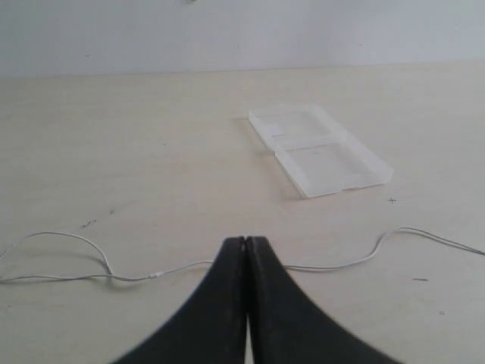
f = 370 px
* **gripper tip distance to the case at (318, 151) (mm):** 384
